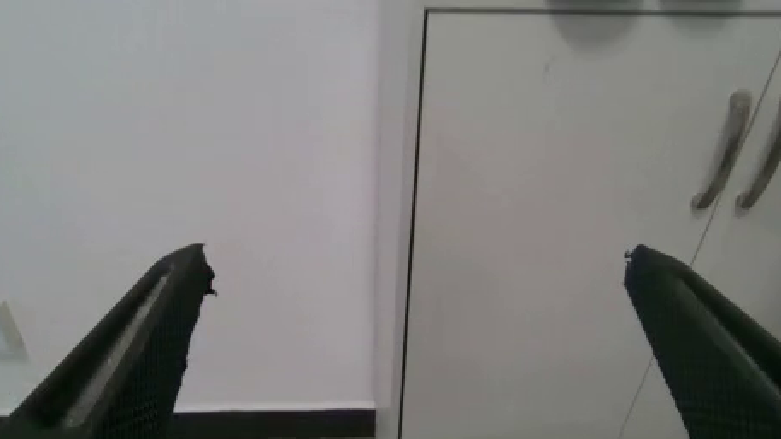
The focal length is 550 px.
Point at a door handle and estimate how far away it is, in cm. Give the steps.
Pixel: (740, 99)
Edges: (703, 208), (748, 90)
Size in pixels = sqrt((748 - 703)**2 + (208 - 90)**2) = 126 px
Real size ~ 8.3 cm
Distance from the camera = focal length * real size / size in pixels = 550 * 8.3 / 126 = 36.2 cm
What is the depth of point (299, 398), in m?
0.829
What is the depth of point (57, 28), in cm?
53.8
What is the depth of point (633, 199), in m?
0.396
